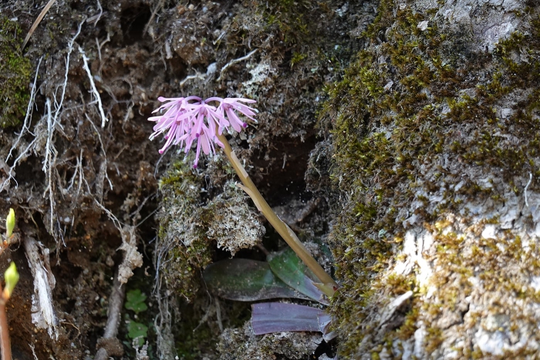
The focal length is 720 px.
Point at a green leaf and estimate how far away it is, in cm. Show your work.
Pixel: (245, 280)
Edge pixels: (203, 273), (307, 297)
Apparent span = √((307 − 203)² + (297 − 273)²) = 107 px
Physical span ≈ 5.0 cm
Depth = focal length × physical span / apparent span = 720 × 5.0 / 107 = 33.6 cm
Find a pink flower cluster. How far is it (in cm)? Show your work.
Pixel: (199, 121)
Edge pixels: (153, 129), (256, 110)
Apparent span = √((256 − 153)² + (129 − 110)²) = 105 px
Physical span ≈ 4.0 cm
Depth = focal length × physical span / apparent span = 720 × 4.0 / 105 = 27.4 cm
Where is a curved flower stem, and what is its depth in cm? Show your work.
Pixel: (278, 220)
Edge pixels: (216, 129), (333, 293)
Apparent span = √((333 − 216)² + (293 − 129)²) = 201 px
Physical span ≈ 8.1 cm
Depth = focal length × physical span / apparent span = 720 × 8.1 / 201 = 29.0 cm
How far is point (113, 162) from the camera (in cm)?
34.6
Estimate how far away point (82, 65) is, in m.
0.343
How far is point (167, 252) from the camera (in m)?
0.330
